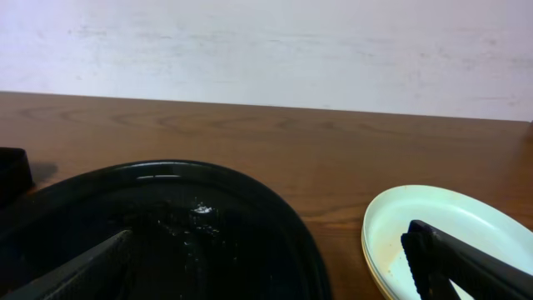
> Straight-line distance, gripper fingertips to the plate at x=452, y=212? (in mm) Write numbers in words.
Three hundred twenty-two millimetres.
